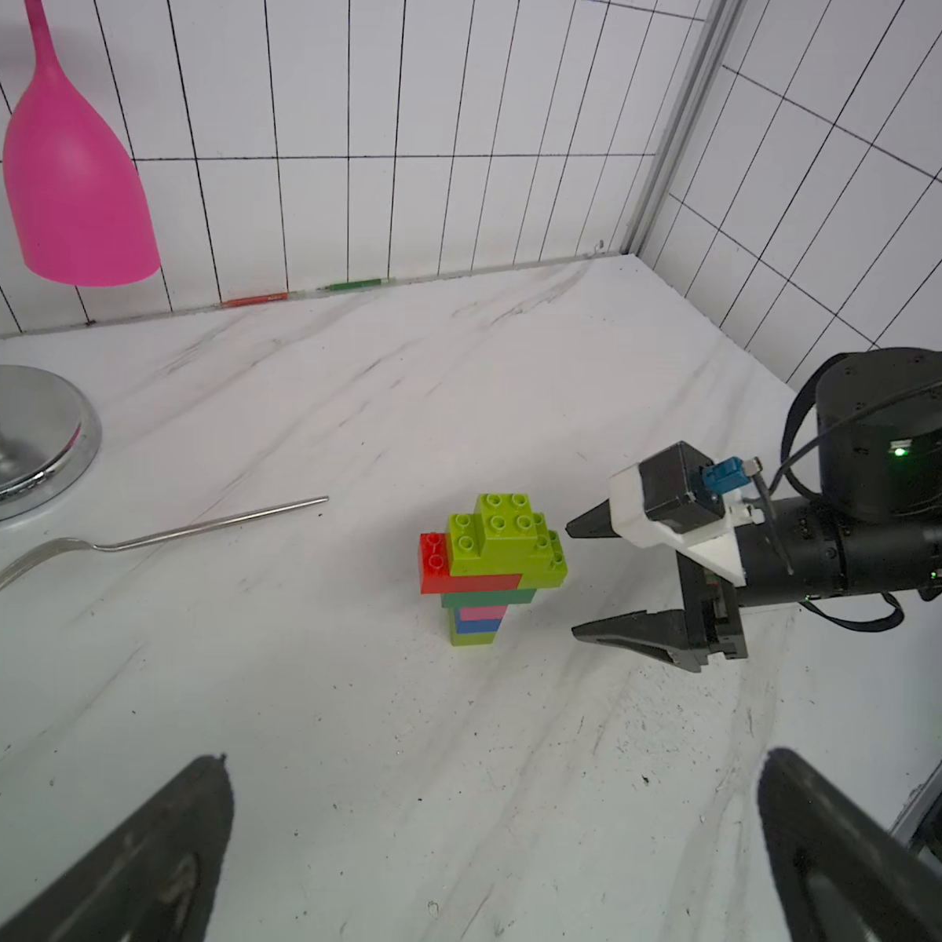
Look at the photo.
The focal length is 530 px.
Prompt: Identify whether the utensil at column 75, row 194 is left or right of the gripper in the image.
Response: left

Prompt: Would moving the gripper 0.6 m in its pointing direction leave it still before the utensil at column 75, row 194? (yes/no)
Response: No.

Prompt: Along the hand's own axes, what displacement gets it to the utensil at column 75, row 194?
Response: Left 0.264 m, up 0.085 m and forward 0.320 m.

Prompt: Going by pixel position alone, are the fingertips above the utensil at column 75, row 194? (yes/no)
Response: No.

